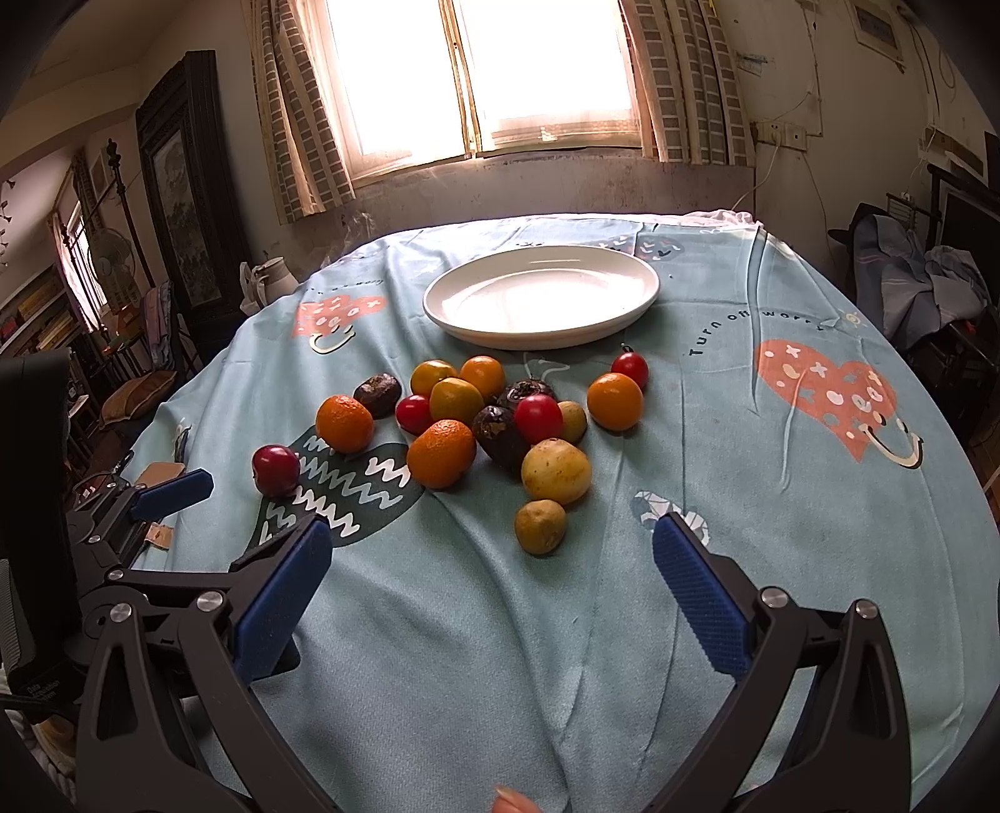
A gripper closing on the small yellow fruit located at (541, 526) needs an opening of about 26 millimeters.
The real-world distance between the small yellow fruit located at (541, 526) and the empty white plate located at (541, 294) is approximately 310 millimeters.
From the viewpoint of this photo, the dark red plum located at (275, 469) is 246 millimeters away.
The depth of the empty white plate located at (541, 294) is 428 millimeters.
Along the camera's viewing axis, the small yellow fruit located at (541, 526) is 183 millimeters out.
